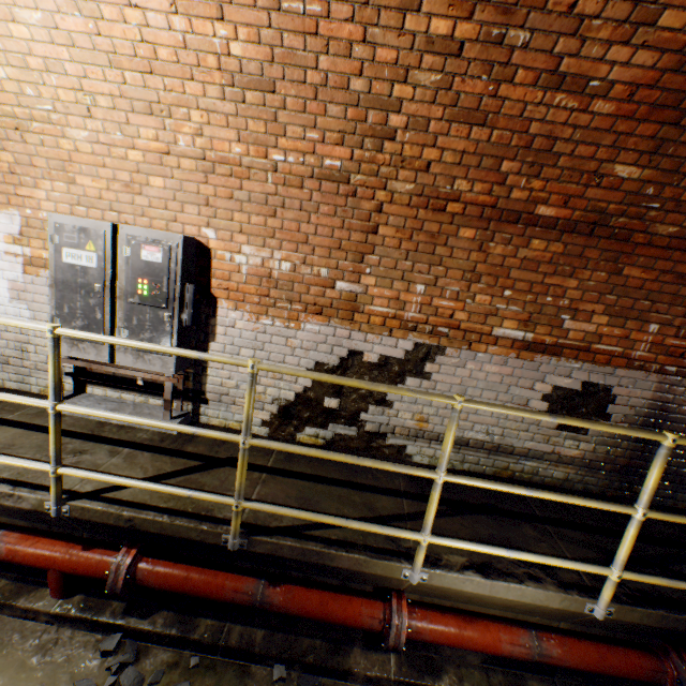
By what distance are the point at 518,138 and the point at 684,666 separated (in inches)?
154

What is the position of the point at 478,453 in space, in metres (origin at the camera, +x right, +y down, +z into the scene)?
(1.43, 1.17, 3.62)

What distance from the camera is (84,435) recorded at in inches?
124

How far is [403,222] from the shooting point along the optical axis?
304 centimetres

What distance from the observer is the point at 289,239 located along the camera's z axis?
126 inches

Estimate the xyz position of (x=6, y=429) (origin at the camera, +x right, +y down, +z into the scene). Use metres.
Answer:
(-3.00, 0.77, 3.06)

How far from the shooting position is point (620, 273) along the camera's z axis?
306 centimetres

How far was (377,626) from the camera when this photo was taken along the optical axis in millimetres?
2441

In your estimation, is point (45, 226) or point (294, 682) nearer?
point (294, 682)

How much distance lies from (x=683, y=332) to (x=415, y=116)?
3.14m

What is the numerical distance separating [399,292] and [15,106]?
3628mm

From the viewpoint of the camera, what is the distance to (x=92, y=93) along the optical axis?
2734 millimetres

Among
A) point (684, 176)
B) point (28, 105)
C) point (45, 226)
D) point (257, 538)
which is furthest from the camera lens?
point (45, 226)

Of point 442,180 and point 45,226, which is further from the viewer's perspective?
point 45,226

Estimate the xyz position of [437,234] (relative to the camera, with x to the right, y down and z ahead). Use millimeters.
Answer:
(846, -970, 3059)

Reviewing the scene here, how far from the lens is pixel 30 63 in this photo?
2643 mm

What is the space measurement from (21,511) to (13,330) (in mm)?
2101

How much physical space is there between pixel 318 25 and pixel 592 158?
2.16m

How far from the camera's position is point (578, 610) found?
7.61 feet

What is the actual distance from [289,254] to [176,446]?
2.10 m

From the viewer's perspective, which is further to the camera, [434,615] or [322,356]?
[322,356]

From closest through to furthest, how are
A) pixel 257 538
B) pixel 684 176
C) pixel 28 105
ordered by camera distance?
pixel 257 538, pixel 684 176, pixel 28 105

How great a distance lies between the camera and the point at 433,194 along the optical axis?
9.48ft
